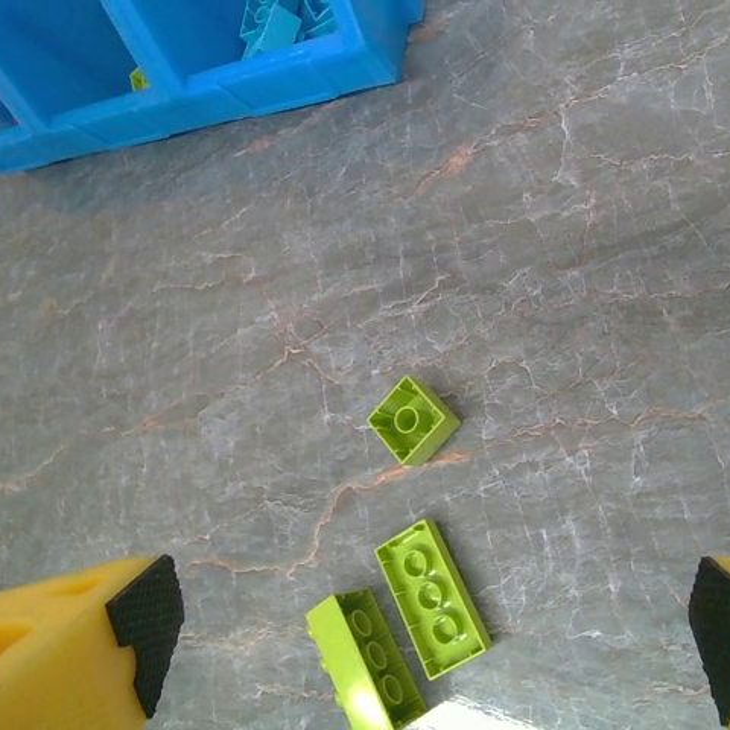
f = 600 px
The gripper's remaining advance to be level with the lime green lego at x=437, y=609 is one hundred twenty-six millimetres.
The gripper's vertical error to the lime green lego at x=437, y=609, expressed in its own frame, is one hundred forty-nine millimetres down.
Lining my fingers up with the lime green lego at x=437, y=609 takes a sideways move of two millimetres to the right.
